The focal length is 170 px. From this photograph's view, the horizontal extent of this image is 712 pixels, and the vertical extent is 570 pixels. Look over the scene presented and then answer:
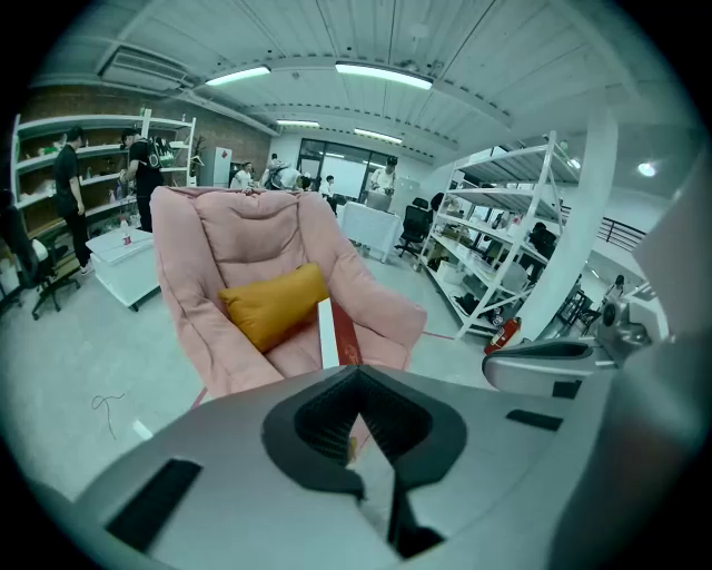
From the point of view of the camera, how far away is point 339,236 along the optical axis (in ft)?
2.21

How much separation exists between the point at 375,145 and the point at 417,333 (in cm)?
608.0

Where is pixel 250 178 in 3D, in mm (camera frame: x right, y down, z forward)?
(-2746, -2755, 3518)

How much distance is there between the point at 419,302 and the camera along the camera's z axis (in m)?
1.91

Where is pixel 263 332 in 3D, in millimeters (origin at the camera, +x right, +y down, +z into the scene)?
(-229, 117, 372)

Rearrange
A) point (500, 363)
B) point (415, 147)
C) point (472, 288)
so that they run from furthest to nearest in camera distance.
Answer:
point (415, 147)
point (472, 288)
point (500, 363)

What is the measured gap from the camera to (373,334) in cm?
60.5

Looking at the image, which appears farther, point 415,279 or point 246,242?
point 415,279

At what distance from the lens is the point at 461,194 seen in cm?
213.4

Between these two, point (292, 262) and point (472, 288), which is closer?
point (292, 262)

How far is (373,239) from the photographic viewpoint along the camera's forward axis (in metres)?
2.47

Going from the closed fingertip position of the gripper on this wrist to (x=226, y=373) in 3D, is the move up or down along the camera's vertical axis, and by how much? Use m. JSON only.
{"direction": "down", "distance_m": 0.098}

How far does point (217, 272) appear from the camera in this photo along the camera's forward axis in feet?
1.19

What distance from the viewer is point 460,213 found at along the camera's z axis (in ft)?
7.42

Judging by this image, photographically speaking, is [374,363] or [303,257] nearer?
[374,363]

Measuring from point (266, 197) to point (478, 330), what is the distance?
1.95 meters

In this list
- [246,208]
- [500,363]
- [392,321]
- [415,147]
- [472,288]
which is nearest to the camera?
[500,363]

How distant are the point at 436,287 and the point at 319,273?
87.03 inches

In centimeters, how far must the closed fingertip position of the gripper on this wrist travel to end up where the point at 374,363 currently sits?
46.7

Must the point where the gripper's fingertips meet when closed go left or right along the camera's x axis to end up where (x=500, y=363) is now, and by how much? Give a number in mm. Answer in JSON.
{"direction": "right", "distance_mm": 103}

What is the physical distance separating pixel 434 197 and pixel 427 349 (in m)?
4.81

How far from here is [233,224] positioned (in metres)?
0.40

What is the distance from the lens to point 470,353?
130.5cm

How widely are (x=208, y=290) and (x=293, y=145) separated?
21.787 ft

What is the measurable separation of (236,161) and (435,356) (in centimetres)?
599.5

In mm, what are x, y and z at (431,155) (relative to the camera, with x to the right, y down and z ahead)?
(2366, -4110, 4303)

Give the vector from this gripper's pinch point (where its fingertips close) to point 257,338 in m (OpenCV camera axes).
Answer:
(-0.247, 0.079, 0.252)
